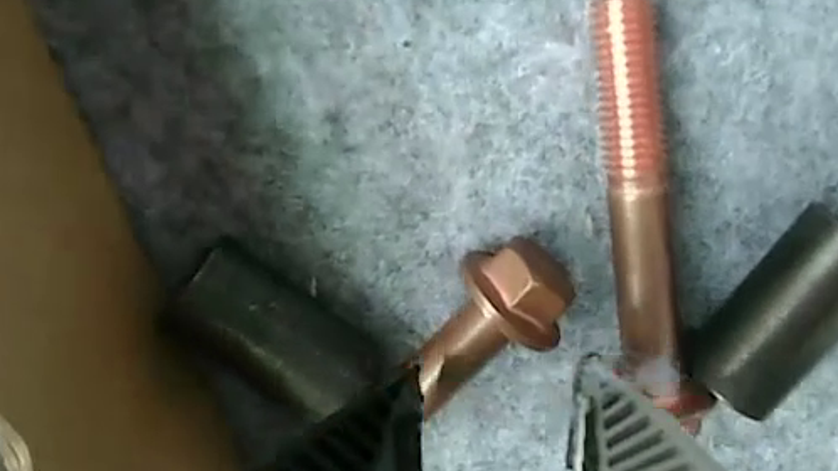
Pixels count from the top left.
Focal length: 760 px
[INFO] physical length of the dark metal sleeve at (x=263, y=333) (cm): 3
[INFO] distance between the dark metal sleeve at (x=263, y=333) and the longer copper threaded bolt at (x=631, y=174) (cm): 6
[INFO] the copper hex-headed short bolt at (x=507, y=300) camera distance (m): 0.12
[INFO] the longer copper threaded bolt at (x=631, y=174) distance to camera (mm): 115
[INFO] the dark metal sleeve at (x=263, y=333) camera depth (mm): 119
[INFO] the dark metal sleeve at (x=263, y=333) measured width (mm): 16
